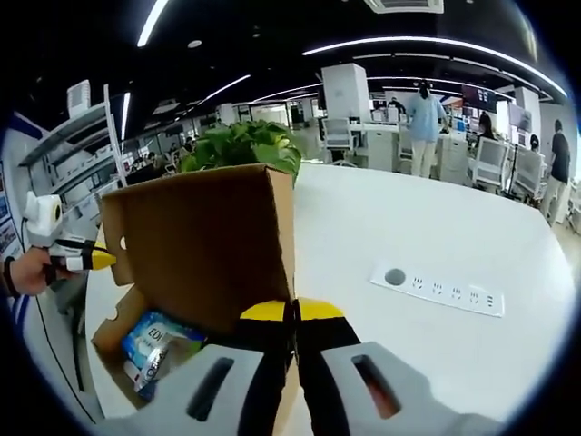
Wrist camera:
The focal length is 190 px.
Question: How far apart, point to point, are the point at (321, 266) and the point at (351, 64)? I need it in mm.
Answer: Roughly 5418 millimeters.

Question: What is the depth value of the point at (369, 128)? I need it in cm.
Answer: Roughly 254.9 centimeters.

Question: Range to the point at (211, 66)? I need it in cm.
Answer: Roughly 320.6 centimeters.

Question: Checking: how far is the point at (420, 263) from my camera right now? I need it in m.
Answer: Roughly 0.304 meters.

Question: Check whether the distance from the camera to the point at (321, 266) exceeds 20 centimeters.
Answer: Yes.

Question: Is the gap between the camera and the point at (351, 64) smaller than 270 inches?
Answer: Yes.

